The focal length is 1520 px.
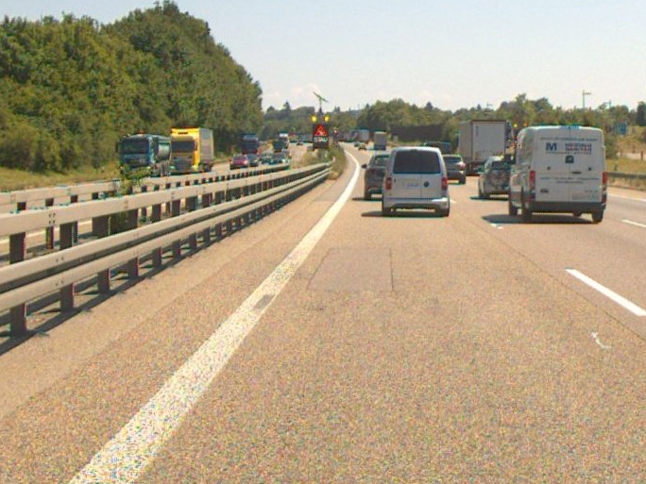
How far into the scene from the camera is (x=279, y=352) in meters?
12.3

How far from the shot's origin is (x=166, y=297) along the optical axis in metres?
17.0

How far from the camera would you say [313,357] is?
470 inches

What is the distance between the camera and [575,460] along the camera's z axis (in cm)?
795

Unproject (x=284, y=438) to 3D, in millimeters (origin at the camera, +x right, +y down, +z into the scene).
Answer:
(-205, 1034, 8529)

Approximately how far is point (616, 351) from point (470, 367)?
164cm

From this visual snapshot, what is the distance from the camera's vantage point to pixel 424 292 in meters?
17.6

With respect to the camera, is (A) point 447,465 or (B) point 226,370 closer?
(A) point 447,465

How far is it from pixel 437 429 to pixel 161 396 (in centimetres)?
204

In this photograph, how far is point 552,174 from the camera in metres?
36.1

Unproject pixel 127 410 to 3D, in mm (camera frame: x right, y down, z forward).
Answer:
(-1174, 973, 9405)

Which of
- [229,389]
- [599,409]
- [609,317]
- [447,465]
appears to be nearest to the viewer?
[447,465]

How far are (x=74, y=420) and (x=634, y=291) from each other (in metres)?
10.4

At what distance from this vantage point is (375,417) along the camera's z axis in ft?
30.2

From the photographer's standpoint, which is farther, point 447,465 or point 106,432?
point 106,432

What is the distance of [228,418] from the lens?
9.17 m

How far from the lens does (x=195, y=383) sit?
414 inches

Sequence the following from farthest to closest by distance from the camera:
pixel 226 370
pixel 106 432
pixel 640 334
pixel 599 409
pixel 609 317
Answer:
pixel 609 317 > pixel 640 334 > pixel 226 370 > pixel 599 409 > pixel 106 432

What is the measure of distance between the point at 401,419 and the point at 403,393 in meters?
0.91

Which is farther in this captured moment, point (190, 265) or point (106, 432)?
point (190, 265)

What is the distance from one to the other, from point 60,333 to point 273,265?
8.54 metres

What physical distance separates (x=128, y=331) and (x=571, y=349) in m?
3.90

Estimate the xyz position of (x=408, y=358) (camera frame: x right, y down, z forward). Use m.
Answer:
(0.67, 0.86, 11.87)
